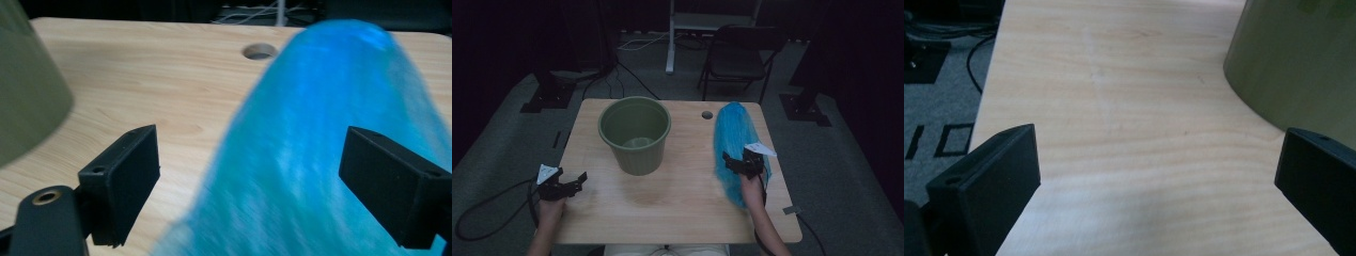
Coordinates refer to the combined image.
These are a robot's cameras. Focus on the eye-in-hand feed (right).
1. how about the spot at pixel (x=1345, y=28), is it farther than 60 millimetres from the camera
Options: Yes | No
Yes
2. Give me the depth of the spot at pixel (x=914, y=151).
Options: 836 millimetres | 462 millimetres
836 millimetres
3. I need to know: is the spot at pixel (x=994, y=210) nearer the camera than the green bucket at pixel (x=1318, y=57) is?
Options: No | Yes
Yes
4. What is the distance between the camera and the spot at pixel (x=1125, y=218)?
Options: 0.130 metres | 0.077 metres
0.130 metres
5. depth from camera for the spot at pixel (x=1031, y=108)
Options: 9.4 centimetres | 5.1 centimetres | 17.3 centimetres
17.3 centimetres
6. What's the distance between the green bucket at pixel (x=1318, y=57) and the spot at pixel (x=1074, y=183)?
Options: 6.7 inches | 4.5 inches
6.7 inches
